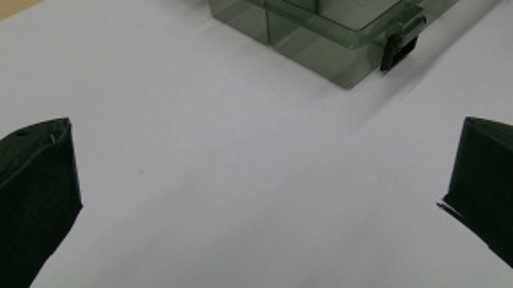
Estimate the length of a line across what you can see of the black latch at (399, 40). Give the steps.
True size ≈ 3.7 cm
Endpoints: (383, 71), (418, 8)
Size in the image = √((418 - 383)² + (71 - 8)²) = 72 px
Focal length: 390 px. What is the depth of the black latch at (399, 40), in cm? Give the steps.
Depth = focal length × true size / size in the image = 390 × 3.7 / 72 = 20.0 cm
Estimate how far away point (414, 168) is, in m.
0.180
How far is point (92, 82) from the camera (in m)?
0.254
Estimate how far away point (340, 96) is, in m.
0.217
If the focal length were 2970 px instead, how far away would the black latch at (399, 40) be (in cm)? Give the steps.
Depth = focal length × true size / size in the image = 2970 × 3.7 / 72 = 152.6 cm
